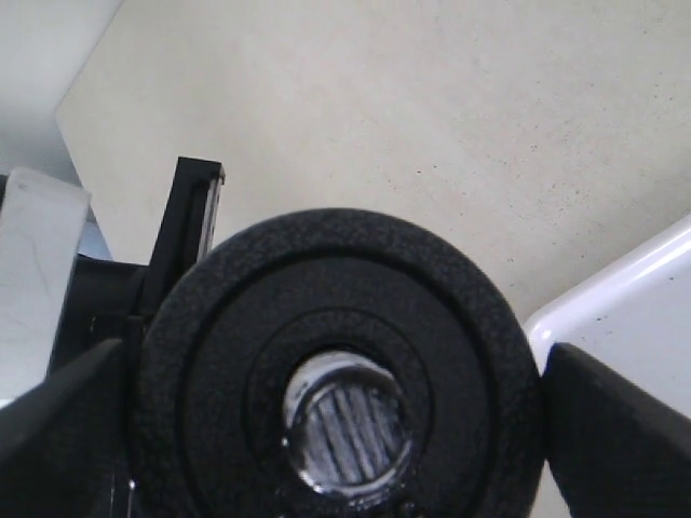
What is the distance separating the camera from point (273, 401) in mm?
99

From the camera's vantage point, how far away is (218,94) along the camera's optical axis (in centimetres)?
58.0

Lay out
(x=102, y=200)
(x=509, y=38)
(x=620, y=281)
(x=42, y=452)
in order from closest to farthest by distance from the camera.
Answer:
1. (x=42, y=452)
2. (x=620, y=281)
3. (x=509, y=38)
4. (x=102, y=200)

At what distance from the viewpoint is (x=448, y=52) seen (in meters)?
0.41

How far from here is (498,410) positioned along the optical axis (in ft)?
0.34

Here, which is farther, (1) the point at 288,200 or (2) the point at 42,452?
(1) the point at 288,200

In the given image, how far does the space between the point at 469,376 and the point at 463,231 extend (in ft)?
0.91

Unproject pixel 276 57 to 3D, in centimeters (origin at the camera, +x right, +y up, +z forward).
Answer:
(-6.7, 17.9, 53.5)

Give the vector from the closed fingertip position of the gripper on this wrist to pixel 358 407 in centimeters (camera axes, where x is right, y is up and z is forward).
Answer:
(0.3, 0.4, -3.2)

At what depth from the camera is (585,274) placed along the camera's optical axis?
320mm

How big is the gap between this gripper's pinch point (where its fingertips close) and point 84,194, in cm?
13.7

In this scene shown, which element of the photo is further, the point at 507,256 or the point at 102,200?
the point at 102,200

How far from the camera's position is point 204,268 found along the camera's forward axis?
10.6 cm

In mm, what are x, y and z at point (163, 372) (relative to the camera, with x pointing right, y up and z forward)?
(-34, -26, 102)

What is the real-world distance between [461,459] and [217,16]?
0.61 m

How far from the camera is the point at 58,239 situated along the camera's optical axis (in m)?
0.19

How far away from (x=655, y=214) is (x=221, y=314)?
28.5cm

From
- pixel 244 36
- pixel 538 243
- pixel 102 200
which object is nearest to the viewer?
pixel 538 243

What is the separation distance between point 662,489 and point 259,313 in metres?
0.07

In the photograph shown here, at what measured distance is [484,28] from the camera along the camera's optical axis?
400mm

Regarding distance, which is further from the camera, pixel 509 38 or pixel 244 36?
pixel 244 36

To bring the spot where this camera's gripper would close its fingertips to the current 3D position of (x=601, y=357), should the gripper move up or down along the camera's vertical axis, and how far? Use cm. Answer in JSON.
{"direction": "down", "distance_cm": 3.7}

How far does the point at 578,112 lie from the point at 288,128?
25.8 cm

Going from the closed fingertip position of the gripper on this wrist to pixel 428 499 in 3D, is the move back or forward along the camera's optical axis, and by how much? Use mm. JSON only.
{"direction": "back", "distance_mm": 20}

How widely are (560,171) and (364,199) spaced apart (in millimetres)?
151

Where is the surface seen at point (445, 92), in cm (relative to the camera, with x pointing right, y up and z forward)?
(7.7, 11.0, 40.7)

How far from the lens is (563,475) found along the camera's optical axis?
0.11m
